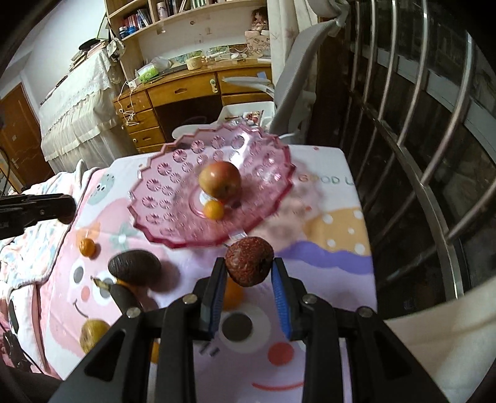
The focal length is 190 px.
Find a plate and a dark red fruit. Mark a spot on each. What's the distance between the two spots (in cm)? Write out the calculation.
Plate: at (161, 192), depth ~ 32.0 cm
Dark red fruit: at (249, 261), depth ~ 10.6 cm
Difference in the image plane ~ 17.3 cm
Depth difference = 32.0 - 10.6 = 21.4 cm
Distance = sqrt(difference in the image plane**2 + depth difference**2) = sqrt(17.3**2 + 21.4**2) = 27.5 cm
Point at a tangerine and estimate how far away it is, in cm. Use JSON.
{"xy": [232, 294], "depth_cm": 20.7}
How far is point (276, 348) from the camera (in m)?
0.19
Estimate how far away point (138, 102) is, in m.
0.96
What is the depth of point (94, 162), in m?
1.28
